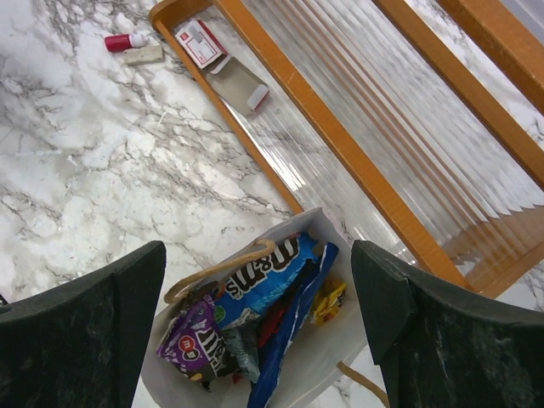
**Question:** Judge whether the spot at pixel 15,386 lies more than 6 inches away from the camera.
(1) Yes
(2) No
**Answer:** 2

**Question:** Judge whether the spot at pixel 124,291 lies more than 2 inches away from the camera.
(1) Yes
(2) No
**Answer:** 1

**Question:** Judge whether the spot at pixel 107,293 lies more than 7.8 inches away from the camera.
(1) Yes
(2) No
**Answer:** 2

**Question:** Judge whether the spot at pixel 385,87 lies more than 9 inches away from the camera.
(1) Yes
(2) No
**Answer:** 1

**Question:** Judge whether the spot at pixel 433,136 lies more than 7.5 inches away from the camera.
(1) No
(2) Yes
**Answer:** 2

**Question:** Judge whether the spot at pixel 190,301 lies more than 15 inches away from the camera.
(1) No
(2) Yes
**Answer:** 1

